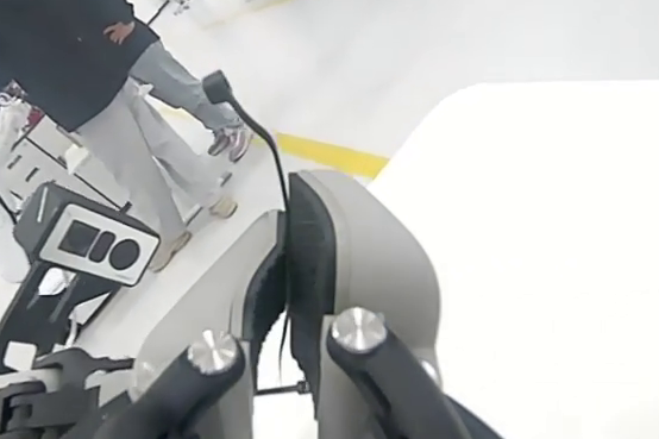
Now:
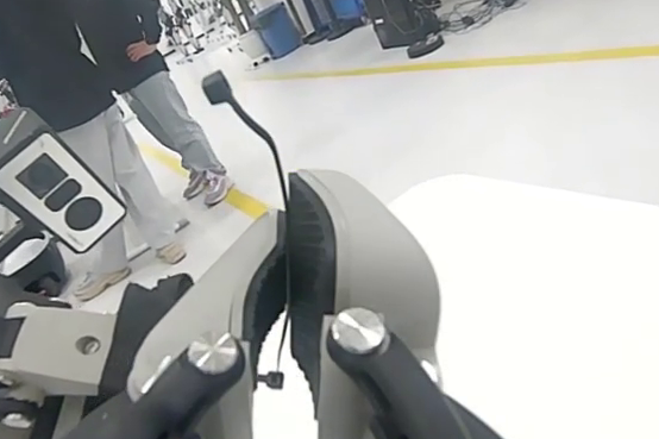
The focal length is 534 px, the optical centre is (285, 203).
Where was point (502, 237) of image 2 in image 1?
[523, 144]
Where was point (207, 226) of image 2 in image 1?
[245, 176]
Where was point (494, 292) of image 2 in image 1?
[522, 204]
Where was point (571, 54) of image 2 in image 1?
out of view
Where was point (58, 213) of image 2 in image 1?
[103, 262]
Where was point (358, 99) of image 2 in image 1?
[363, 2]
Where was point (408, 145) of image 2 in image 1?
[425, 39]
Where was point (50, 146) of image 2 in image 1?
[77, 213]
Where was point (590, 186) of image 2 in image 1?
[625, 33]
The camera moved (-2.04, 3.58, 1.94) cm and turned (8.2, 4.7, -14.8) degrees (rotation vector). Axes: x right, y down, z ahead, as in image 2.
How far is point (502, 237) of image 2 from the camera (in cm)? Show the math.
In image 1: (523, 144)
Lens distortion: small
Without the rotation = (523, 144) rotated by (-8.2, -4.7, 14.8) degrees = (470, 276)
Disparity in y = 276 − 237 = 39 px
Pixels from centre = 276 − 203 = 73 px
Depth = (focal length × move down − pixels from centre × move ahead) / disparity = (534 × 3.58 − 73 × 1.94) / 39 = (1911.72 − 141.62) / 39 = 1770.1 / 39 = 45.4 cm
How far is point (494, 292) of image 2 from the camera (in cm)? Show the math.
In image 1: (522, 204)
Lens distortion: small
Without the rotation = (522, 204) rotated by (-8.2, -4.7, 14.8) degrees = (458, 333)
Disparity in y = 333 − 292 = 41 px
Pixels from centre = 333 − 203 = 130 px
Depth = (focal length × move down − pixels from centre × move ahead) / disparity = (534 × 3.58 − 130 × 1.94) / 41 = (1911.72 − 252.2) / 41 = 1659.52 / 41 = 40.5 cm
